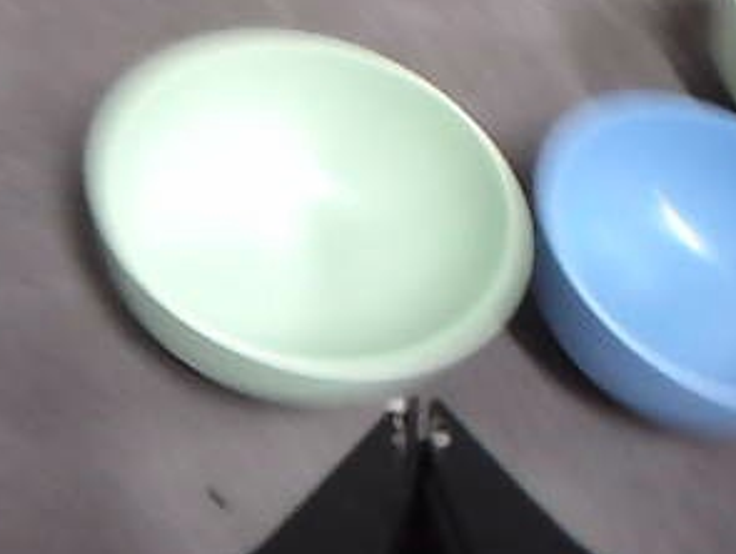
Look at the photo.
[request] Calculate the distance from the blue bowl at <724, 265> to the point at <440, 160>. In centimetres, please. Answer in JSON.
[reply] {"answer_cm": 13.0}
[request] what is distance of the blue bowl at <724, 265> to the camera
In centimetres, please. Answer in JSON.
[reply] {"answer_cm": 44.5}
[request] From where this photo was taken, how far away is the point at <63, 420>? In centimetres, please. Answer in JSON.
[reply] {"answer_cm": 34.5}
[request] If you measured straight from the point at <310, 552> to the point at <654, 245> with a ruler, what would you get? In centimetres, please. Answer in JSON.
[reply] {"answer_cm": 37.2}
[request] Please tell me the depth of the point at <440, 160> as seen from the camera. In centimetres, please. Answer in JSON.
[reply] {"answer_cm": 39.9}
[request] Compute the norm of the vector from the point at <63, 68> to the point at <614, 66>. In centimetres, please. Answer in JSON.
[reply] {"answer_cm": 25.0}
